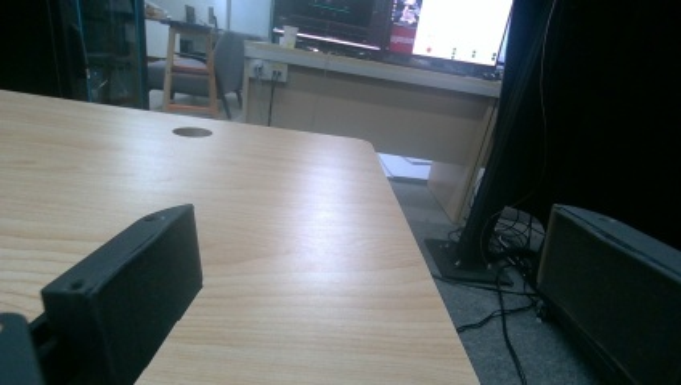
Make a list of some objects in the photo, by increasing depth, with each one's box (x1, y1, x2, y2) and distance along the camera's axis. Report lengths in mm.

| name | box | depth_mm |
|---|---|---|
| wooden desk | [0, 91, 477, 385] | 224 |
| black monitor stand | [424, 239, 512, 286] | 1429 |
| wooden desk | [244, 42, 501, 223] | 1671 |
| grey chair | [148, 30, 263, 119] | 2077 |
| computer monitor | [387, 0, 512, 72] | 2141 |

